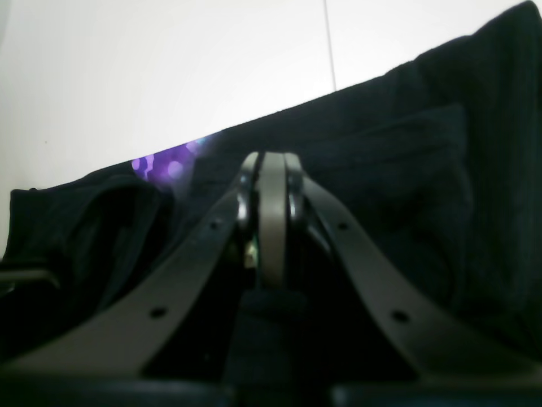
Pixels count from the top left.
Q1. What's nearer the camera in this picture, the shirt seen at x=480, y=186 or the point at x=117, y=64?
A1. The closer one is the shirt seen at x=480, y=186.

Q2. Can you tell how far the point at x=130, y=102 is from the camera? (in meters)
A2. It's about 0.288 metres away.

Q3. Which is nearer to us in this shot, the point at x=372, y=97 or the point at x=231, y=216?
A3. The point at x=231, y=216 is closer.

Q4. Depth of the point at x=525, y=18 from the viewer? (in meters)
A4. The point at x=525, y=18 sits about 0.141 metres away.

